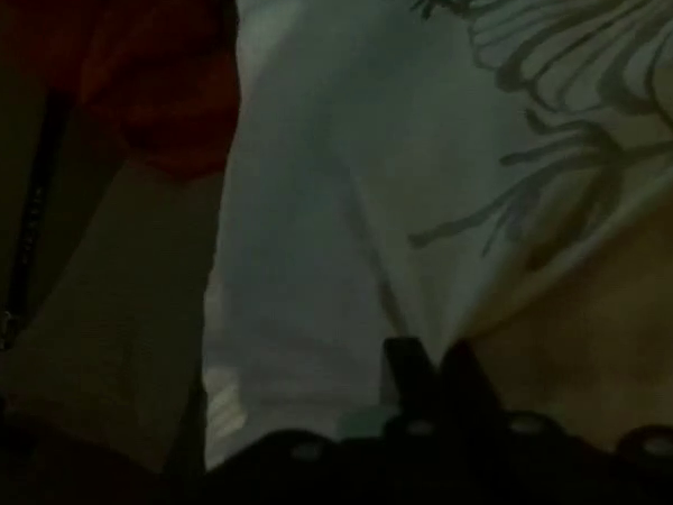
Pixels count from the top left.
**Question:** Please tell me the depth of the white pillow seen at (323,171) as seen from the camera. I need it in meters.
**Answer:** about 0.19 m

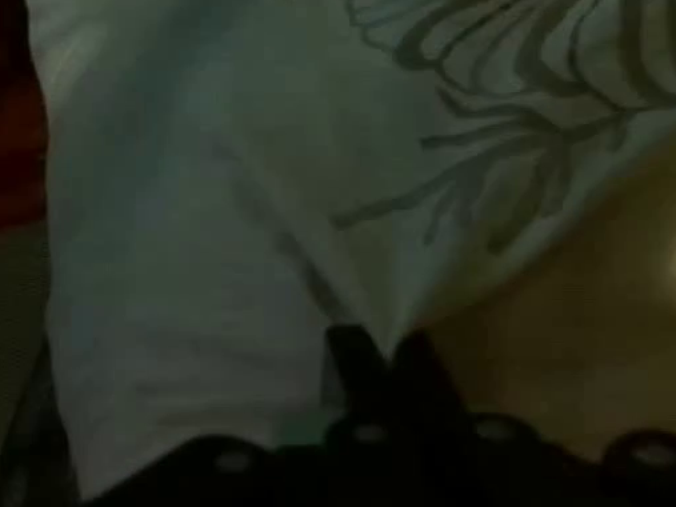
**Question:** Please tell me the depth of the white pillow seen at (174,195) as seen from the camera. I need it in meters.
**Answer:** about 0.19 m

